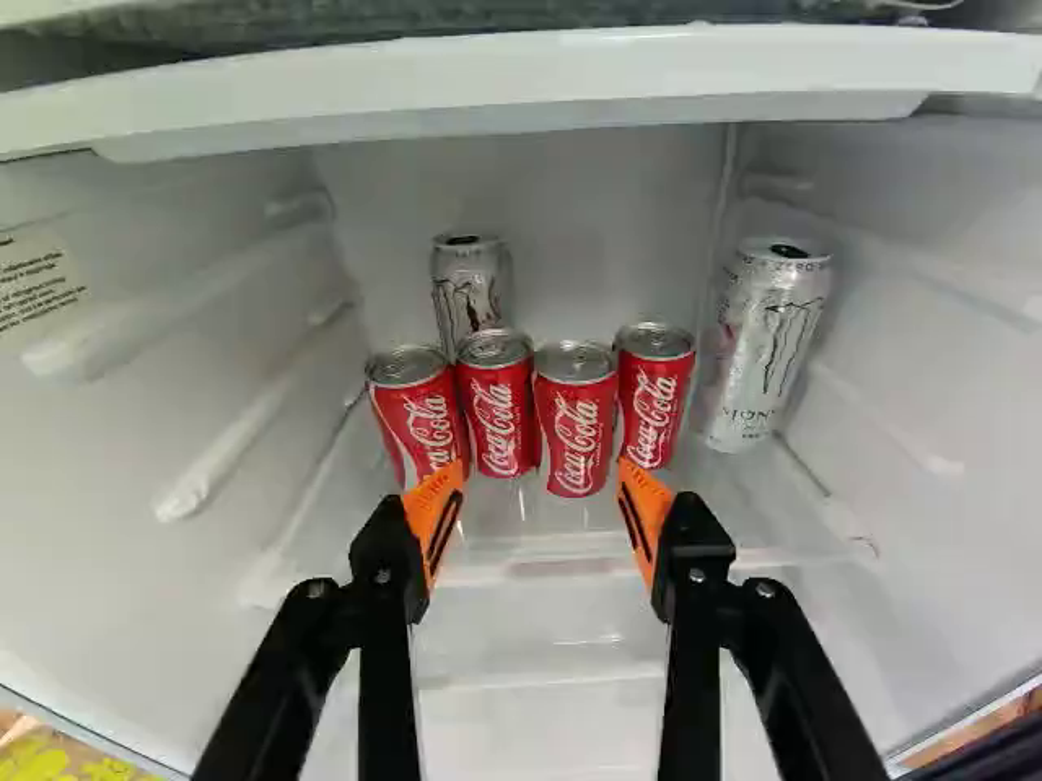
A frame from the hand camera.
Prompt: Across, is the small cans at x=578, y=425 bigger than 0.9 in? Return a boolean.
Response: True

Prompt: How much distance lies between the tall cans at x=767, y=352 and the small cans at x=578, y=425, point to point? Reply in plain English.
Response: That's roughly 5.3 in.

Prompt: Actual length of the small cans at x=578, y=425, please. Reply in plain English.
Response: around 4.3 in

